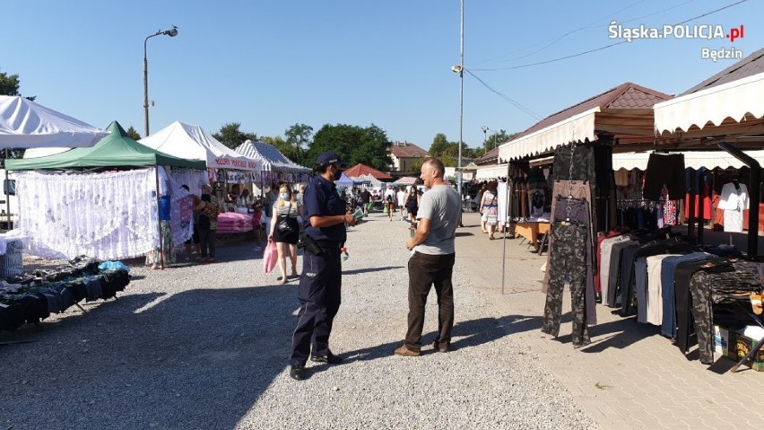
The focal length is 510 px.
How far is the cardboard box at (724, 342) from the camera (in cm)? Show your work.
Edges: (715, 326), (733, 358)
Real span ~ 33.7 cm
Span in the image = sqrt((733 - 715)**2 + (358 - 326)**2) = 37 px
Depth = focal length * real span / span in the image = 510 * 33.7 / 37 = 464.5 cm
